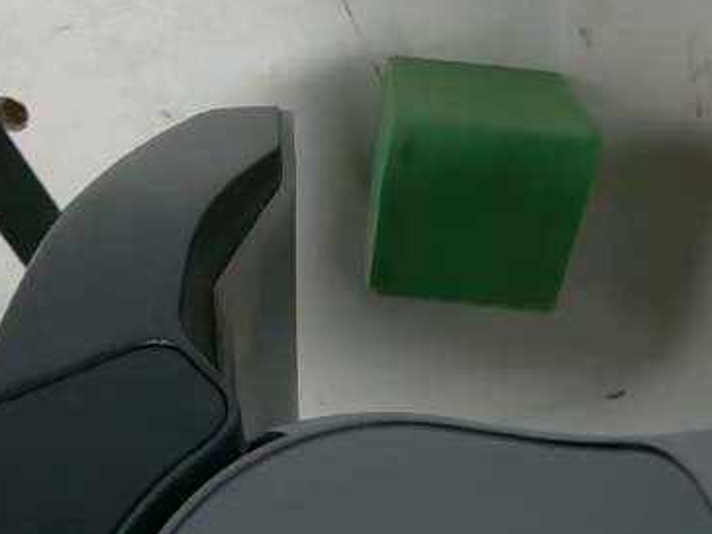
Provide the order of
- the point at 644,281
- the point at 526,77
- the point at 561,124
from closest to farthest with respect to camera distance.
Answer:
the point at 561,124
the point at 526,77
the point at 644,281

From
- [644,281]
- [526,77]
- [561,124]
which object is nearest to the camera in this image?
[561,124]

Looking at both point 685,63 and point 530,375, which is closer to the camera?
point 685,63

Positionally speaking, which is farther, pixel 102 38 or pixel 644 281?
pixel 644 281

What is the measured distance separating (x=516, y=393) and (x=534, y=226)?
9.1 cm

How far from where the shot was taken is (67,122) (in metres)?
0.19

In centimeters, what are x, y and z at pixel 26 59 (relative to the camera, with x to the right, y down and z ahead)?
(-8.2, -5.1, 17.9)

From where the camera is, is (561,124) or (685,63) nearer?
(561,124)

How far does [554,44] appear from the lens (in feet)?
0.58

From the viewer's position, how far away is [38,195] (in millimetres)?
199

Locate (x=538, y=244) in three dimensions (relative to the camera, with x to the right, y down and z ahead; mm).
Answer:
(36, -5, 158)

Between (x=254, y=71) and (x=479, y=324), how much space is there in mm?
95

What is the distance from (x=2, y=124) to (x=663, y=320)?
184mm

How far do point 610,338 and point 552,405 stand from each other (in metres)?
0.03

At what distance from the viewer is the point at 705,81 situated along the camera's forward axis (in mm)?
183

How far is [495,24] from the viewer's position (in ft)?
0.58

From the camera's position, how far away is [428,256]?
0.16 metres

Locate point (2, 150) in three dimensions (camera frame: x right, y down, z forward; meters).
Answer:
(-0.093, -0.031, 0.192)

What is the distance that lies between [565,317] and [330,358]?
2.62 inches

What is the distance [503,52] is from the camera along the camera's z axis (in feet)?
0.59

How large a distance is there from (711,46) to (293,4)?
0.10 metres

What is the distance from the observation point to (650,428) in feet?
0.79

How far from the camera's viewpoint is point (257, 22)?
17.5 cm
